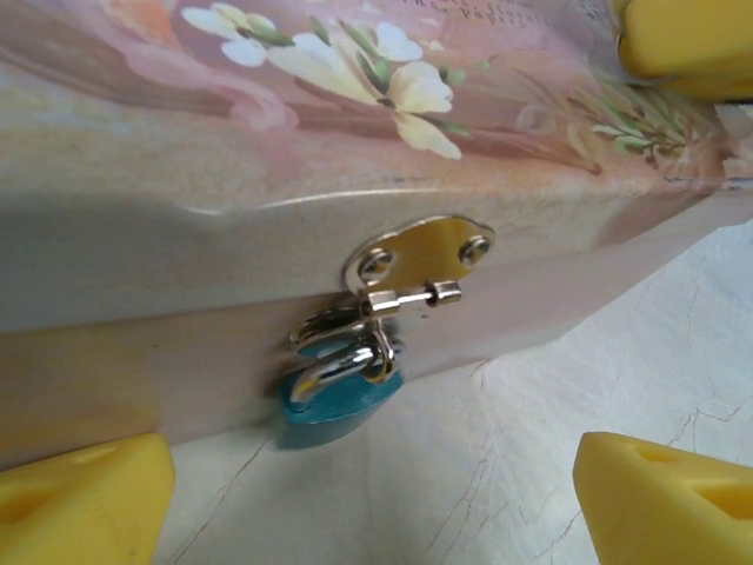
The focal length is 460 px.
Operator: Turn the image a quarter turn anticlockwise: which of the hasp at pixel <418, 261> or the small teal padlock at pixel <342, 407> is then nearer the left-hand edge?
Robot: The hasp.
Operator: If both were identical tools, which would look smaller to this wrist camera, the small teal padlock at pixel <342, 407> or the hasp at pixel <418, 261>?
Robot: The small teal padlock.
